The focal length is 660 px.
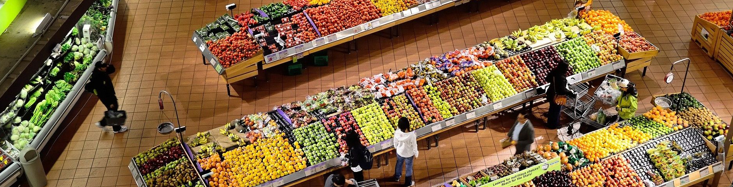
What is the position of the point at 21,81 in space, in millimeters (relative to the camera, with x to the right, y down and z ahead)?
(-4477, -158, 8577)

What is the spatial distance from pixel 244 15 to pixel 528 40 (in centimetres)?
455

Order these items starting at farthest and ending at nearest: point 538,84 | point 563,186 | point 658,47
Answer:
point 658,47 > point 538,84 > point 563,186

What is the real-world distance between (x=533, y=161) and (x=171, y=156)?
4.41 m

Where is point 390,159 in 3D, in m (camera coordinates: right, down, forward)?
(0.33, 0.91, 9.14)

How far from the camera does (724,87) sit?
10619mm

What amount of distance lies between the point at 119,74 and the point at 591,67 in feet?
24.8

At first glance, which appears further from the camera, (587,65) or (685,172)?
(587,65)

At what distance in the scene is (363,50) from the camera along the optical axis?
37.6 feet

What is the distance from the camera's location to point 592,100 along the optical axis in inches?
378

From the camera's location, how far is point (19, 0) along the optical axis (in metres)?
9.65

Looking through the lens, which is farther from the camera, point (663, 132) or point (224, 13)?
point (224, 13)

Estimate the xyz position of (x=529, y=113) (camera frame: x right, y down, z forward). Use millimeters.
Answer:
(2459, 301, 9962)

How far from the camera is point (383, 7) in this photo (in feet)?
35.9

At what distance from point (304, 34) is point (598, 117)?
453 centimetres

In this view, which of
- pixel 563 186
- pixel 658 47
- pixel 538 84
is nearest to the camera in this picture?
pixel 563 186

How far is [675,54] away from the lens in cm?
1138

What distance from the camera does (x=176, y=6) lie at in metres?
12.8

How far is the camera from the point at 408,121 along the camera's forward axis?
25.5 feet

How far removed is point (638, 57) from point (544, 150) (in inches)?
121

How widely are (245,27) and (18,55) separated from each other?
3.20m

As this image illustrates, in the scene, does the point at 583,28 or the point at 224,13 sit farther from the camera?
the point at 224,13

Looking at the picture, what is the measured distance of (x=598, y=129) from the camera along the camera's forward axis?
882cm
